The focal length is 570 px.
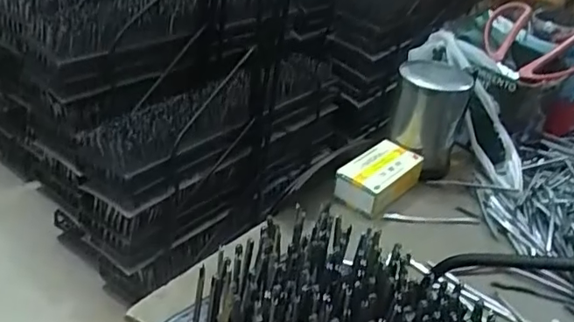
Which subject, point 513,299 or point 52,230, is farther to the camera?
point 52,230

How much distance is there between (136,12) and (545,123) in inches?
25.64

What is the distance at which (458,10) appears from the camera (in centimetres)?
130.4

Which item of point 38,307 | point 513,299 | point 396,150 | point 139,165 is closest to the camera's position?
point 513,299

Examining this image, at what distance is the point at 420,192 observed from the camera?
61.6 cm

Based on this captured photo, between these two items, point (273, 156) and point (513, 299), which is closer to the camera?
point (513, 299)

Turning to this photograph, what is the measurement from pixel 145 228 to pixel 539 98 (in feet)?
2.217

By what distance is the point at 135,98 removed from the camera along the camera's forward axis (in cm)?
104.6

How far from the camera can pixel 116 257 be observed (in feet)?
3.257

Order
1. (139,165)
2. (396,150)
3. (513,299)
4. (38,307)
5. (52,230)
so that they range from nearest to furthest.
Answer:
(513,299)
(396,150)
(139,165)
(38,307)
(52,230)

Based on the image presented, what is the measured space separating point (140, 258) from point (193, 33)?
1.393ft

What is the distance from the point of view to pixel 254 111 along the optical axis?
106.8cm

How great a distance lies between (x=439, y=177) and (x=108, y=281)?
0.689 meters

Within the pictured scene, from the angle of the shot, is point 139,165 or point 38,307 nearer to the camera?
point 139,165

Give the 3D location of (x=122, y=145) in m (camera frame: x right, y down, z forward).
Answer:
(-0.258, -0.024, 0.901)

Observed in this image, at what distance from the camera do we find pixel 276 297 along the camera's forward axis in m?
0.313

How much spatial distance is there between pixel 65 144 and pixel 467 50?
651 mm

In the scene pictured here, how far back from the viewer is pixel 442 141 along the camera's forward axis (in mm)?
625

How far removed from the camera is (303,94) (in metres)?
1.151

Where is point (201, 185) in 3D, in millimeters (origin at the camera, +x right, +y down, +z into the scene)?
(-155, 45, 1039)

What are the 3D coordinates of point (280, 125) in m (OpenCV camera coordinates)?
(-0.013, -0.070, 1.127)

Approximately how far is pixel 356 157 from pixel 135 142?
448 millimetres

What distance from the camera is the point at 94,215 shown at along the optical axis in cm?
97.4
